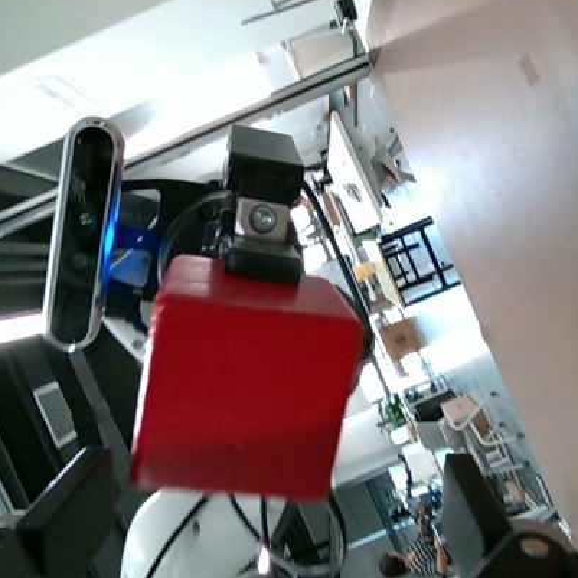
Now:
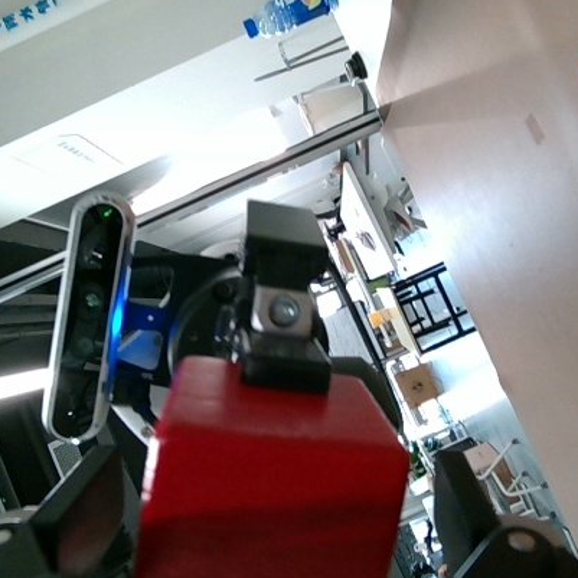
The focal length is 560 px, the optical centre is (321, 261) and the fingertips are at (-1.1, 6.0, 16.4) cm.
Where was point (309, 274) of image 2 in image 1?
[286, 190]
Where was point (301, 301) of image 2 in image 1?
[278, 211]
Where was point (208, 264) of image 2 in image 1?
[193, 189]
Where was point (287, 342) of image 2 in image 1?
[265, 244]
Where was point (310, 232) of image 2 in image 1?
[288, 154]
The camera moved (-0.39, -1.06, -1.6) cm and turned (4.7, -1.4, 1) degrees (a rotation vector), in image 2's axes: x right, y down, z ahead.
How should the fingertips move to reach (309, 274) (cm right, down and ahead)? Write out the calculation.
Same point in image 1: (286, 190)
Lens distortion: small
Without the rotation = (286, 190) rotated by (-4.7, 1.4, -1) degrees = (299, 237)
Shift in y = 237 − 274 = -37 px
Pixels from centre = 237 − 261 = -24 px
Depth = (focal length × move down − pixels from centre × move ahead) / shift = (560 × (-1.06) − (-24) × (-1.6)) / (-37) = (-593.6 − 38.4) / (-37) = -632 / (-37) = 17.1 cm
Right of the camera = (x − centre x) × depth / focal length = (309 − 321) × 17.1 / 560 = -0.4 cm
Down from the camera = (y − centre y) × depth / focal length = (274 − 261) × 17.1 / 560 = 0.4 cm
Offset = (right, down, depth) − fingertips = (-0.4, 0.4, 17.1) − (-1.1, 6.0, 16.4) = (0.7, -5.6, 0.7) cm
Between the fingers? no
